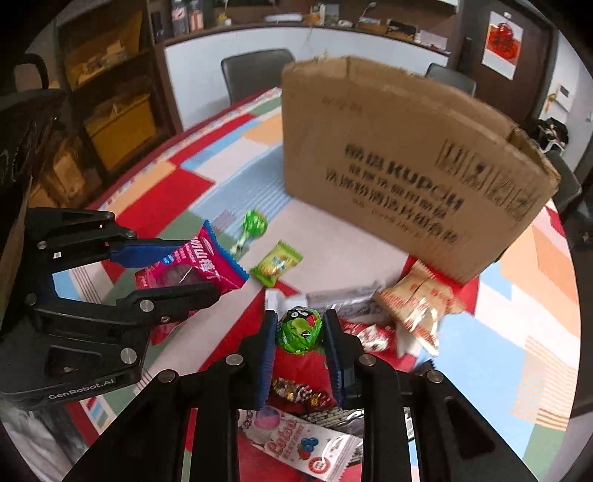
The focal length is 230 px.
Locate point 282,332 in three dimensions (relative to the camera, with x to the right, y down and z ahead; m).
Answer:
(-0.008, 0.037, 0.107)

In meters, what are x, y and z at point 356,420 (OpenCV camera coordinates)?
(0.039, 0.114, 0.125)

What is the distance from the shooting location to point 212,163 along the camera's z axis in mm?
309

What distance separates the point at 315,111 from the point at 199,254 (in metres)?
0.137

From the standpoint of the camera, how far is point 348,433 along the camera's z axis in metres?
0.118

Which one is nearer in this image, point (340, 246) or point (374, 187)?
point (374, 187)

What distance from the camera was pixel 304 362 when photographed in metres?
0.165

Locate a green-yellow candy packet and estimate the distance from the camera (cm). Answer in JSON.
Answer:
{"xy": [276, 263], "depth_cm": 19.8}

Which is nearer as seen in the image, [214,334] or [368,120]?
[368,120]

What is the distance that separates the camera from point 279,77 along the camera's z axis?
732 millimetres

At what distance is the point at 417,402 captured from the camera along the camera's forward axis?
0.197 ft

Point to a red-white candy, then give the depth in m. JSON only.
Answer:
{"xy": [371, 336], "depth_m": 0.158}

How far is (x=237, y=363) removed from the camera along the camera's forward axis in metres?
0.074

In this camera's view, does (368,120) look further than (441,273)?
No

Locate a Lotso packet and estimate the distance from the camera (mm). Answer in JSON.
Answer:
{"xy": [307, 445], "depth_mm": 108}

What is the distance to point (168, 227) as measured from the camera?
241 millimetres

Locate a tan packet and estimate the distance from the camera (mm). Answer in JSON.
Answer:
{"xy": [419, 300], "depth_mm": 152}

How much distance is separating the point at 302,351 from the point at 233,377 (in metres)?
0.045

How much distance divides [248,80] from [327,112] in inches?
30.80

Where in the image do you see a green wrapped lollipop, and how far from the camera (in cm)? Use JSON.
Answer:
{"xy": [299, 330], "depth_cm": 10.5}

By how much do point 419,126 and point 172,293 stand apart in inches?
6.93

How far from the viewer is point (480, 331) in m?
0.170

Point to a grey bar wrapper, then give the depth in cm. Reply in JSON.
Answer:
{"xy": [341, 297], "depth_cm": 17.9}
